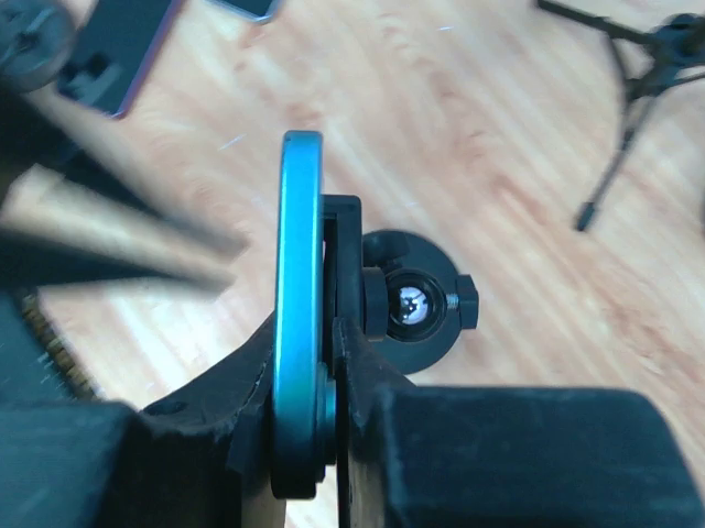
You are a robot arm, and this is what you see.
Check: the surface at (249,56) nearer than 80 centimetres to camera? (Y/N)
Y.
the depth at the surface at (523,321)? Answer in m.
That's 0.366 metres.
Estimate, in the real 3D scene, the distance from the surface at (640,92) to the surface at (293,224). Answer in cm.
Best guess: 36.4 centimetres.
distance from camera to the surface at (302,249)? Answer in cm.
Looks like 8.2 centimetres.
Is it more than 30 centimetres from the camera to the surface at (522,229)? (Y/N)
Y.
